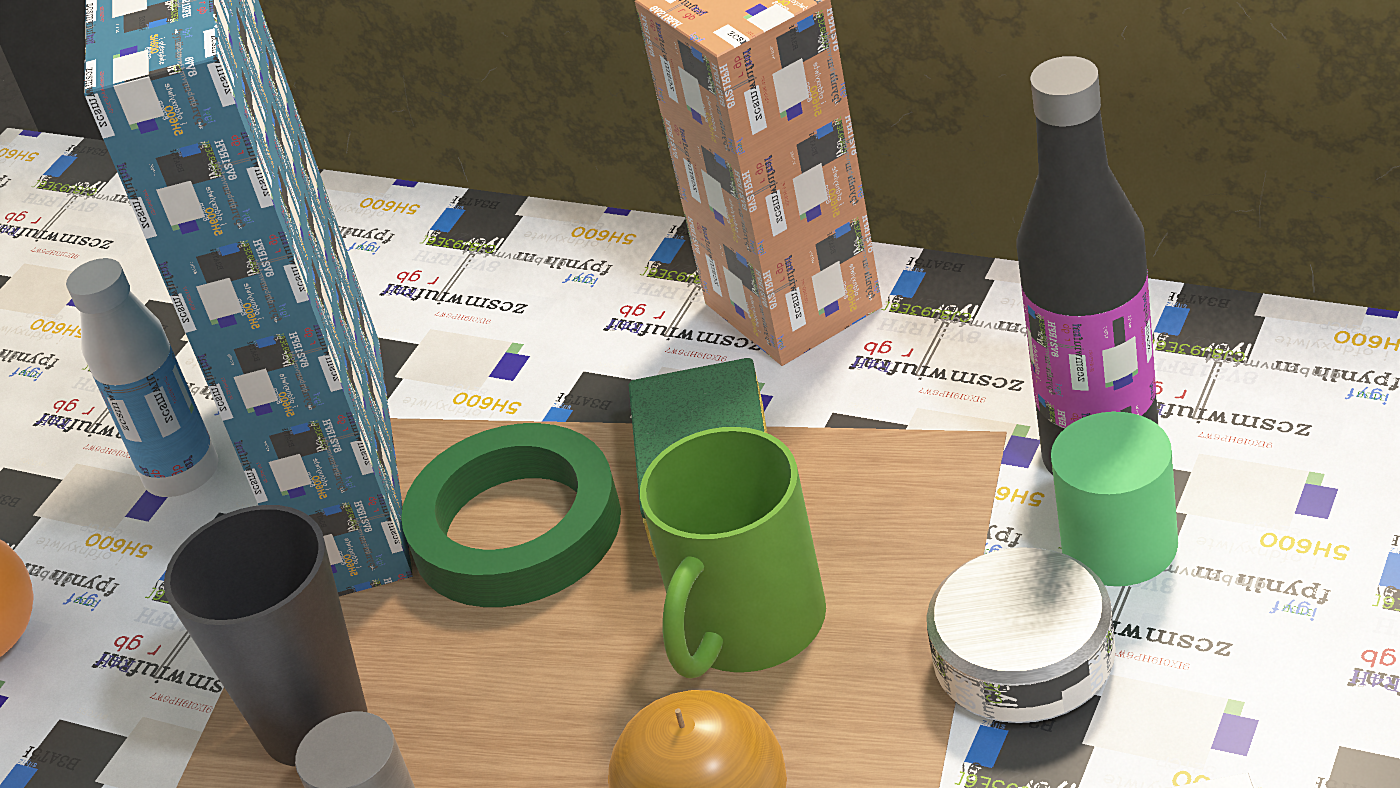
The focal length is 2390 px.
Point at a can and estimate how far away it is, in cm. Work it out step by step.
Pixel: (1021, 634)
Endpoints: (930, 644), (1112, 625)
Size in the image = √((1112 − 930)² + (644 − 625)²) = 183 px
Physical size ≈ 8.3 cm
Depth = focal length × physical size / size in the image = 2390 × 8.3 / 183 = 108.4 cm
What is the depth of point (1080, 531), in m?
1.133
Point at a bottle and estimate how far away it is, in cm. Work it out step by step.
Pixel: (1082, 265)
Endpoints: (1019, 270), (1145, 255)
Size in the image = √((1145 − 1019)² + (270 − 255)²) = 127 px
Physical size ≈ 5.9 cm
Depth = focal length × physical size / size in the image = 2390 × 5.9 / 127 = 111.0 cm
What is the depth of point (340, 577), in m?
1.228
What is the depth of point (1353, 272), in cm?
144.8
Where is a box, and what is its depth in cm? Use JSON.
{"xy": [253, 263], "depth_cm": 109.7}
